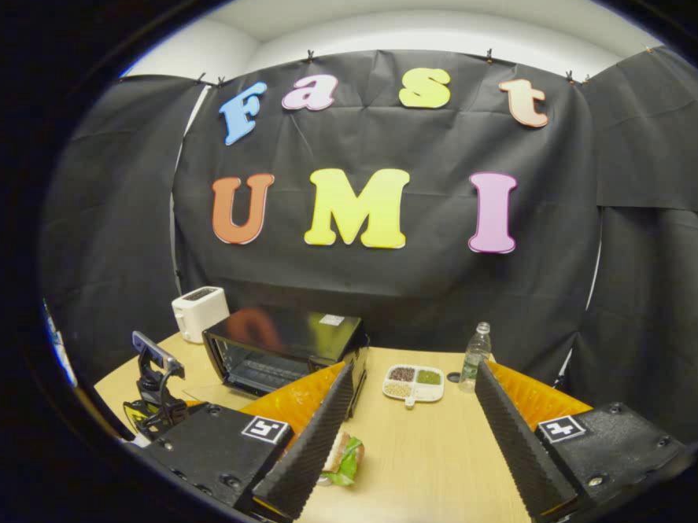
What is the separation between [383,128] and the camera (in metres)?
0.763

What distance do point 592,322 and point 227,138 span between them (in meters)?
1.639

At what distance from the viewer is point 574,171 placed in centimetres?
56.2

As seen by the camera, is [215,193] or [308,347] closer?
[308,347]

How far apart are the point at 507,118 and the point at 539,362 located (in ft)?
3.490

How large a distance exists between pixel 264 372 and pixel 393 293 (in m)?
0.495

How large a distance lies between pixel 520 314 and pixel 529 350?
7.10 inches

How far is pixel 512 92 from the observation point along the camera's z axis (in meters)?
0.592

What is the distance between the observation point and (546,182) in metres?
0.611

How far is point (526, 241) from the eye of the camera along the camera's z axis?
0.662m

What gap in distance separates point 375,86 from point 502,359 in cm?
127.5

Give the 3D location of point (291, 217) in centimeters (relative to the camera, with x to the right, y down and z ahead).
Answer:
(-21.1, -17.6, 87.4)

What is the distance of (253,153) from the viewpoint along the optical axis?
879 mm

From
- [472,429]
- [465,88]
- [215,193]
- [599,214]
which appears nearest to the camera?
[472,429]

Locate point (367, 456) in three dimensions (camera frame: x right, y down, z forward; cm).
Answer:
(0.3, 42.7, 34.7)

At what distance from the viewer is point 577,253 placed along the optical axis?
59.3 centimetres

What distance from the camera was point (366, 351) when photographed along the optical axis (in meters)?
0.644

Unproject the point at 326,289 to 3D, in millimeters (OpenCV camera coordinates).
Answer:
(-82, 108, 874)

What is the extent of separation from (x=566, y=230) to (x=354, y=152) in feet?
2.642

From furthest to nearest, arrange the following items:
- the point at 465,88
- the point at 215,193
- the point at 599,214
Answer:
the point at 215,193, the point at 465,88, the point at 599,214

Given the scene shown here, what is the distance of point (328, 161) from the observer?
2.722 feet

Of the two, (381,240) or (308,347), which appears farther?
(381,240)
